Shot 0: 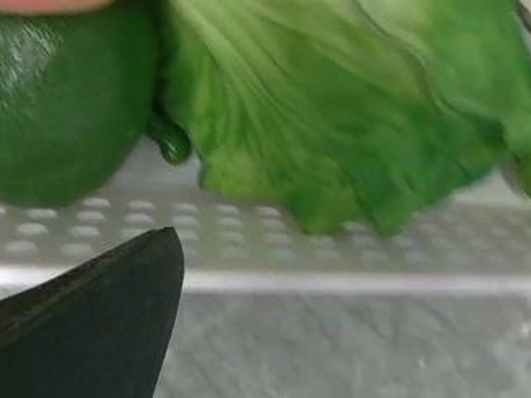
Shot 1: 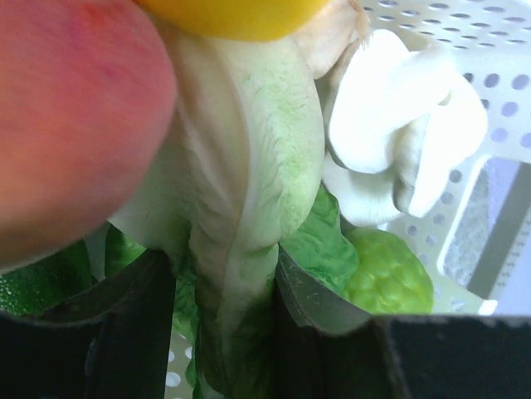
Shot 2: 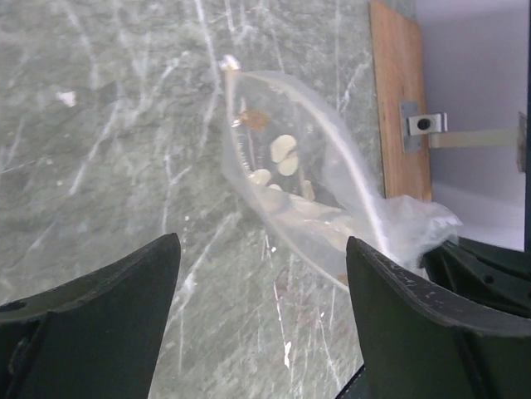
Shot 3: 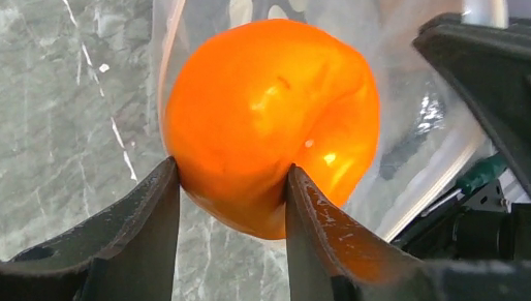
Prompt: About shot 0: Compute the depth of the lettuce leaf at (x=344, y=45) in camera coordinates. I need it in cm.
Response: 19.2

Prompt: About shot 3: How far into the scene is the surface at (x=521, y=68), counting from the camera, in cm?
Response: 14.3

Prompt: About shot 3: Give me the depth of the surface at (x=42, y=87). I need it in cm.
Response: 30.6

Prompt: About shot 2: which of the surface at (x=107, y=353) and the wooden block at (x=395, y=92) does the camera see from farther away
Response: wooden block at (x=395, y=92)

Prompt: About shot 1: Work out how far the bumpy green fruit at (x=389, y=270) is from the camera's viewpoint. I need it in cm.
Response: 19.7

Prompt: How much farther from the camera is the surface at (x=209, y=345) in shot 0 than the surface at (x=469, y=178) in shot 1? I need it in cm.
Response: 8.1

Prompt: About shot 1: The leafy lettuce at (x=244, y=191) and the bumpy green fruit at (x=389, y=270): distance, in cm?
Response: 12.8

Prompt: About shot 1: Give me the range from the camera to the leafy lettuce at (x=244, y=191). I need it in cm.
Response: 10.0

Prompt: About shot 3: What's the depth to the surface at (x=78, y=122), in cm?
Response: 31.8

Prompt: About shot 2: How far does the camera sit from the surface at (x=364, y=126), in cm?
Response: 59.7

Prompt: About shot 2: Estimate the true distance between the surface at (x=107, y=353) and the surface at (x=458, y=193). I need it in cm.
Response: 89.5

